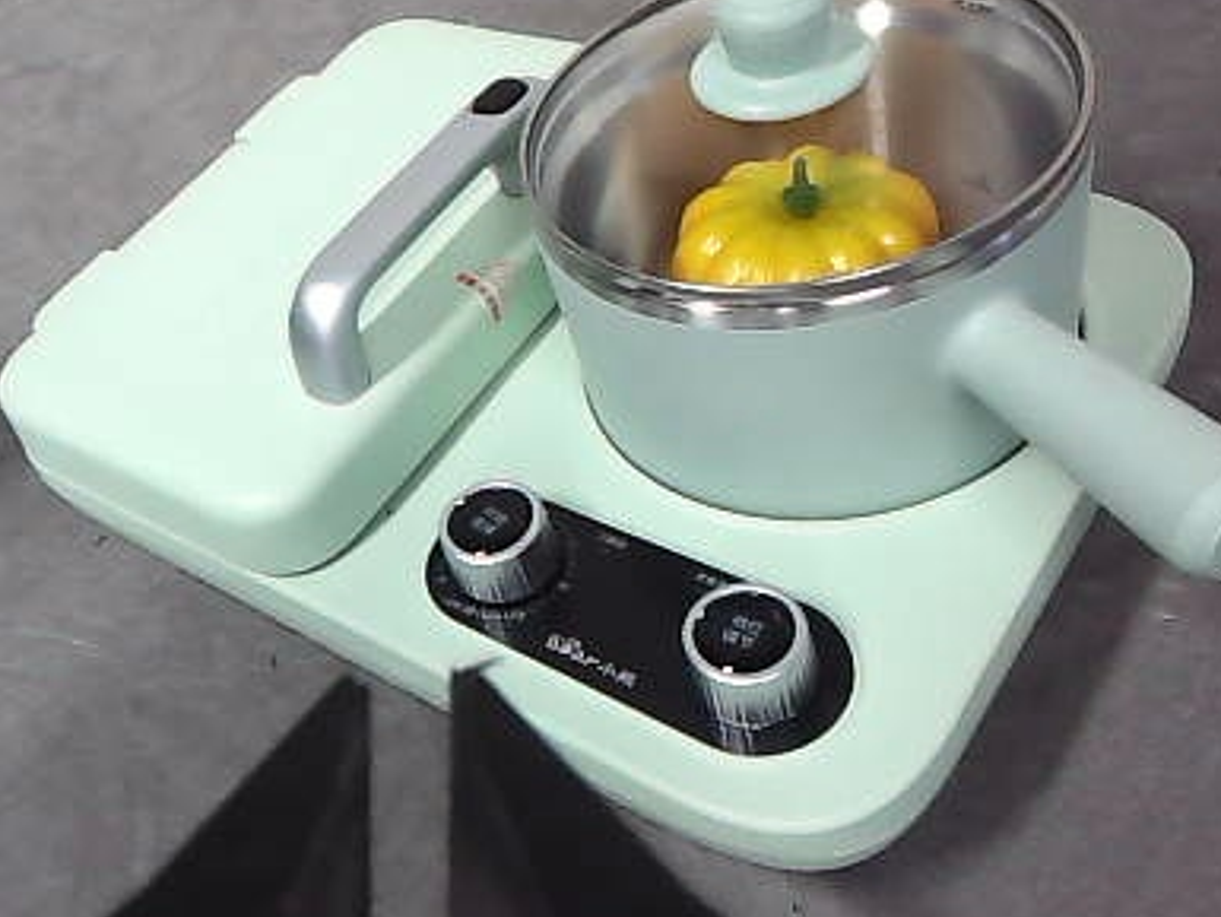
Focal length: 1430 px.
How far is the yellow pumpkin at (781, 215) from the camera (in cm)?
41.7
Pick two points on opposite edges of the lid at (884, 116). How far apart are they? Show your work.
Real size ≈ 15.2 cm
Opposite edges: (533, 195), (1093, 70)
Size in the image = √((1093 − 533)² + (195 − 70)²) = 574 px
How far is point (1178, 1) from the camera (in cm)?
61.6
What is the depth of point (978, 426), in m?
0.394
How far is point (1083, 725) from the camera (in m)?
0.409
